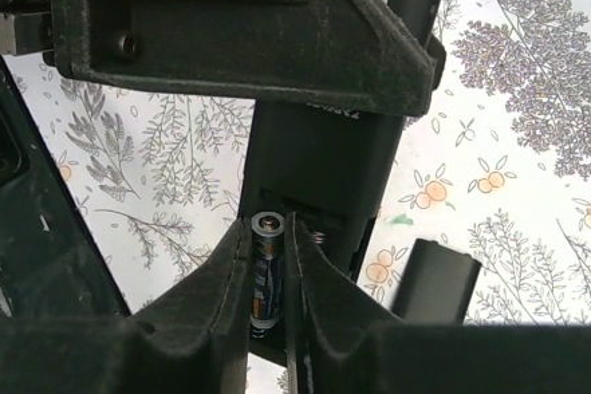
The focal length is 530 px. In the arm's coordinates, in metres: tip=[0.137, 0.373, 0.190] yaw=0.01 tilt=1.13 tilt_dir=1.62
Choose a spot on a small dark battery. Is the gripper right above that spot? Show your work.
Small dark battery: pixel (268, 224)
Where the gripper would land: (269, 231)
Gap right in the picture: about 0.001 m
Gap up in the picture: about 0.001 m
Picture right, in the arm's axes = (cos(yaw), sin(yaw)) = (cos(0.01), sin(0.01)) = (1.000, 0.010)
Picture up, in the arm's axes = (-sin(yaw), cos(yaw)) = (-0.010, 1.000)
Move = gap right * picture right + gap up * picture up = 0.001 * (1.000, 0.010) + 0.001 * (-0.010, 1.000) = (0.001, 0.001) m
New position = tip + move = (0.137, 0.373) + (0.001, 0.001) = (0.138, 0.374) m
Length of the move = sqrt(0.001^2 + 0.001^2) = 0.001 m
Lined up (within 0.02 m)? 0.001 < 0.02, so yes
